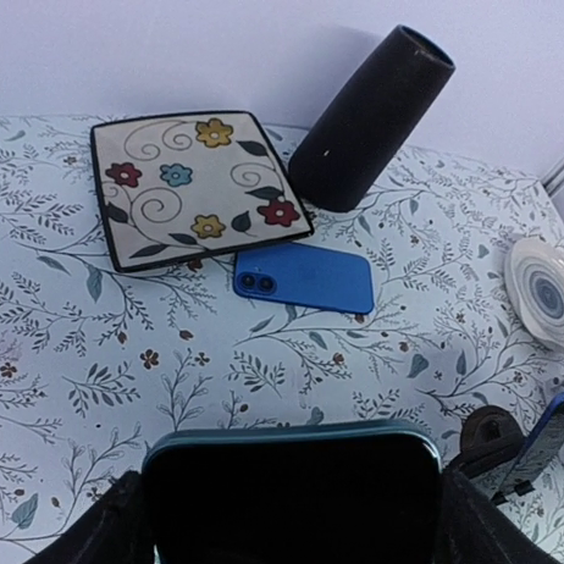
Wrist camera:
the phone at pixel (292,274) long side:
15 centimeters.
real distance the round plate at pixel (545,283) to the phone at pixel (292,274):
39 centimeters.
the phone at pixel (292,274) depth value:
42 centimeters.
